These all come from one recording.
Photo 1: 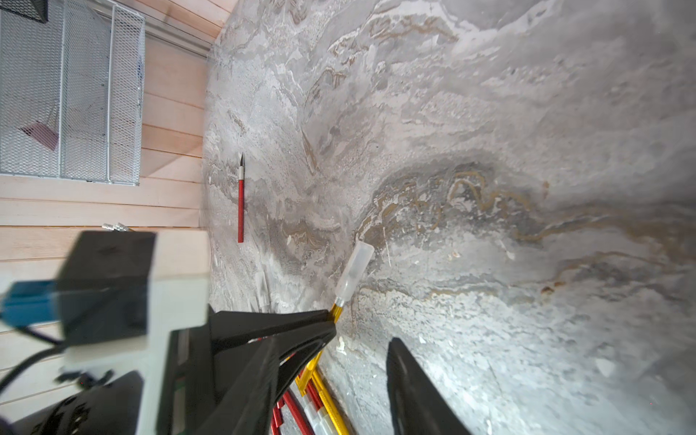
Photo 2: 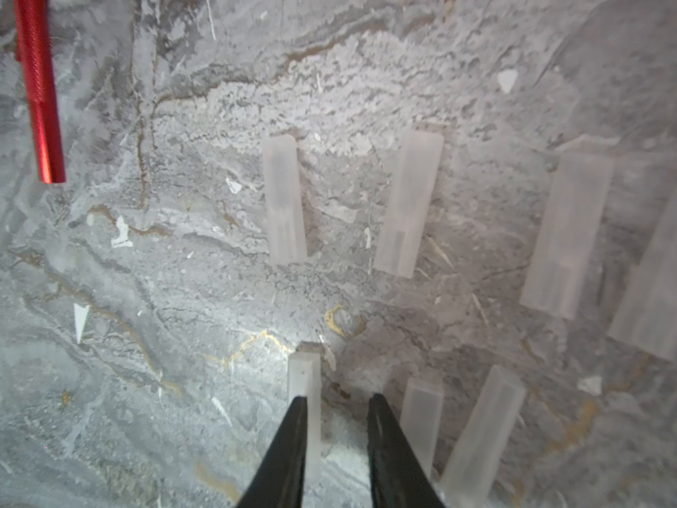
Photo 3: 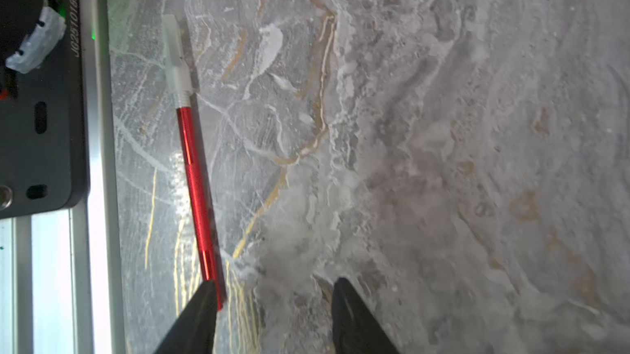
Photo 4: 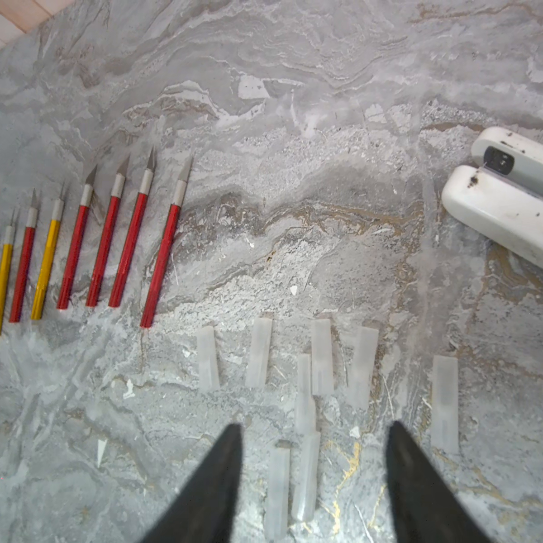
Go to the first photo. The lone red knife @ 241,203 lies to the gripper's left.
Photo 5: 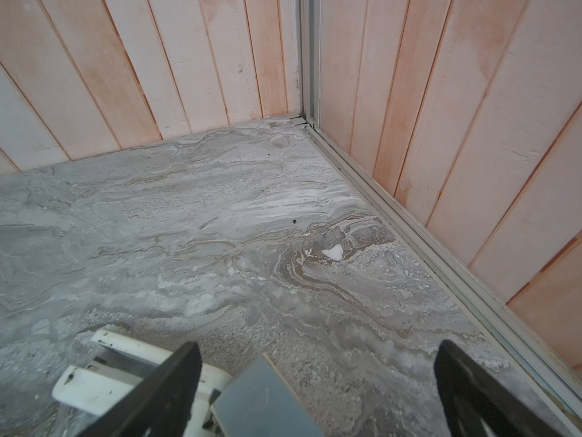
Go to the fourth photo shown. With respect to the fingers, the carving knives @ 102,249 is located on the left.
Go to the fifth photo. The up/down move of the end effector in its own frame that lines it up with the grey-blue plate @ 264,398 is 5.2 cm down.
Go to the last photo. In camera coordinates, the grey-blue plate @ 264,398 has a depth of 13.1 cm.
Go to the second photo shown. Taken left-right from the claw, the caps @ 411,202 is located 2.1 cm right.
